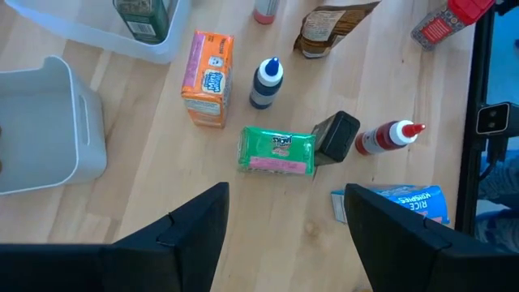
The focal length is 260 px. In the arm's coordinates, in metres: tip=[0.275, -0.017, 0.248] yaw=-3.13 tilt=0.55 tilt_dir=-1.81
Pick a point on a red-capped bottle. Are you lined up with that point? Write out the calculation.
Red-capped bottle: at (395, 134)
Spot straight below the gripper: (242, 197)
Error right in the image ~ 0.170 m
Error up in the image ~ 0.071 m
Image right, in the arm's axes = (cos(yaw), sin(yaw)) = (cos(-3.13), sin(-3.13)) = (-1.000, -0.012)
Image up, in the arm's axes = (-sin(yaw), cos(yaw)) = (0.012, -1.000)
Move = error right * image right + error up * image up = 0.170 * (-1.000, -0.012) + 0.071 * (0.012, -1.000) = (-0.169, -0.073) m
Goal = tip + move = (0.275, -0.017) + (-0.169, -0.073) = (0.106, -0.090) m
Distance to move = sqrt((-0.169)**2 + (-0.073)**2) = 0.184 m
Lined up (within 0.02 m)? 0.184 >= 0.02, so no
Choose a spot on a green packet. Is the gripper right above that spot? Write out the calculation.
Green packet: at (274, 151)
Spot straight below the gripper: (242, 197)
Error right in the image ~ 0.020 m
Error up in the image ~ 0.043 m
Image right, in the arm's axes = (cos(yaw), sin(yaw)) = (cos(-3.13), sin(-3.13)) = (-1.000, -0.012)
Image up, in the arm's axes = (-sin(yaw), cos(yaw)) = (0.012, -1.000)
Move = error right * image right + error up * image up = 0.020 * (-1.000, -0.012) + 0.043 * (0.012, -1.000) = (-0.019, -0.043) m
Goal = tip + move = (0.275, -0.017) + (-0.019, -0.043) = (0.256, -0.060) m
Distance to move = sqrt((-0.019)**2 + (-0.043)**2) = 0.047 m
Lined up (within 0.02 m)? 0.047 >= 0.02, so no
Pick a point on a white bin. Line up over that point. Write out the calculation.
White bin: at (53, 151)
Spot straight below the gripper: (242, 197)
Error right in the image ~ -0.244 m
Error up in the image ~ 0.060 m
Image right, in the arm's axes = (cos(yaw), sin(yaw)) = (cos(-3.13), sin(-3.13)) = (-1.000, -0.012)
Image up, in the arm's axes = (-sin(yaw), cos(yaw)) = (0.012, -1.000)
Move = error right * image right + error up * image up = -0.244 * (-1.000, -0.012) + 0.060 * (0.012, -1.000) = (0.245, -0.057) m
Goal = tip + move = (0.275, -0.017) + (0.245, -0.057) = (0.520, -0.074) m
Distance to move = sqrt(0.245**2 + (-0.057)**2) = 0.252 m
Lined up before the move (within 0.02 m)? 0.252 >= 0.02, so no
